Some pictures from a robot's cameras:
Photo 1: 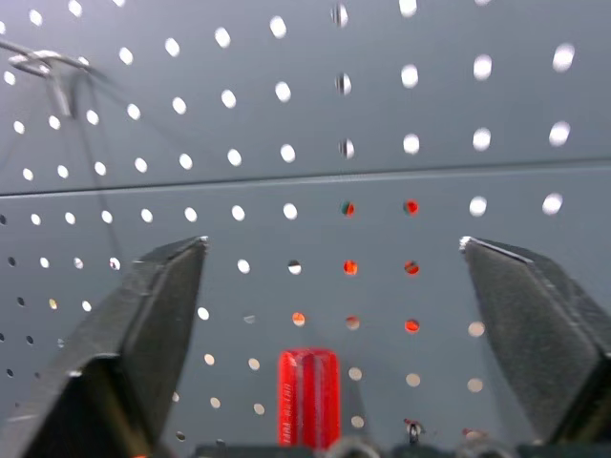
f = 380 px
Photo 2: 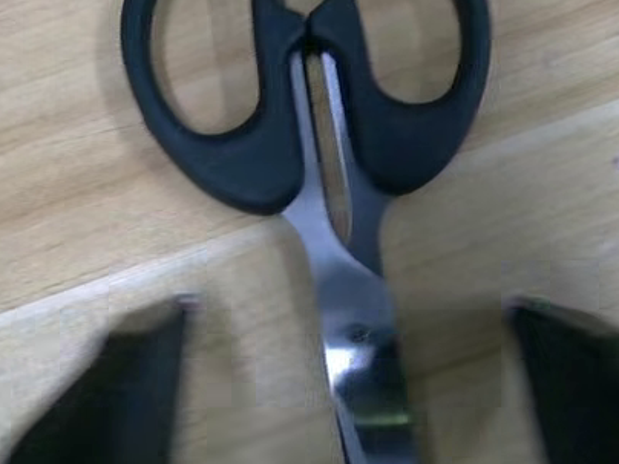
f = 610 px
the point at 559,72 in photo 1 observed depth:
12.5cm.
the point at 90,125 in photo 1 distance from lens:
17.7cm.
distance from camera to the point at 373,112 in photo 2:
11.3cm.
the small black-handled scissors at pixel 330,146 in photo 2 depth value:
11.7cm.
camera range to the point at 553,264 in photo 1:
7.9cm.
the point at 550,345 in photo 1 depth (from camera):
7.0cm.
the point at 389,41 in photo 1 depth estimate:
13.6cm.
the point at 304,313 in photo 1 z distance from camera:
16.8cm.
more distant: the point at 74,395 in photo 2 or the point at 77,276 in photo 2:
The point at 77,276 in photo 2.
